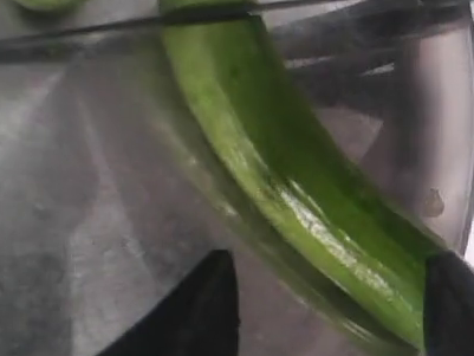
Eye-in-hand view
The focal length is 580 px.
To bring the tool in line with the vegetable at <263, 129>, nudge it left.
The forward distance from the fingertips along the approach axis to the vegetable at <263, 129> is 2.9 cm.
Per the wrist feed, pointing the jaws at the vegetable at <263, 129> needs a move up.
